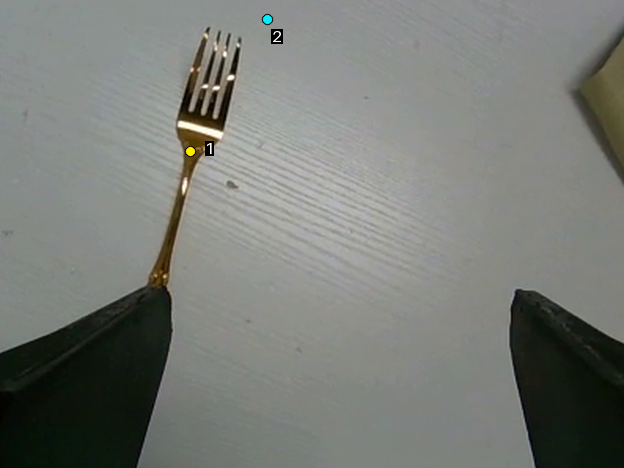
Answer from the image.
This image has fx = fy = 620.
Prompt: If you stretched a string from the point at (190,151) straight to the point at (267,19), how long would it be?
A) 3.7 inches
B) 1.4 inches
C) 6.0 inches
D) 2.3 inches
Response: A

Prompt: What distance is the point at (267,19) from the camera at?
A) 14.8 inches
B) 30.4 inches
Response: A

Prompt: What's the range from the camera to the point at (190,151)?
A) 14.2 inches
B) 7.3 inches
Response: A

